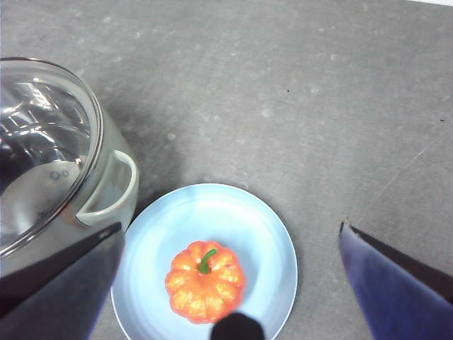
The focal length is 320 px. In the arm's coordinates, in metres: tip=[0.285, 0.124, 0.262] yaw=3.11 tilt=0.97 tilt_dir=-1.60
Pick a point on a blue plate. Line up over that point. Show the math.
Blue plate: at (270, 234)
Where the gripper would land: (230, 324)
Offset right in the picture ≈ 0.046 m
Offset up in the picture ≈ 0.094 m
Picture right, in the arm's axes = (cos(yaw), sin(yaw)) = (cos(3.11), sin(3.11)) = (-1.000, 0.032)
Picture up, in the arm's axes = (-sin(yaw), cos(yaw)) = (-0.032, -1.000)
Move = offset right × picture right + offset up × picture up = 0.046 × (-1.000, 0.032) + 0.094 × (-0.032, -1.000) = (-0.049, -0.093) m
New position = tip + move = (0.285, 0.124) + (-0.049, -0.093) = (0.236, 0.031) m
Distance to move = √((-0.049)² + (-0.093)²) = 0.105 m
Lined up before moving (within 0.02 m)? 0.105 ≥ 0.02, so no
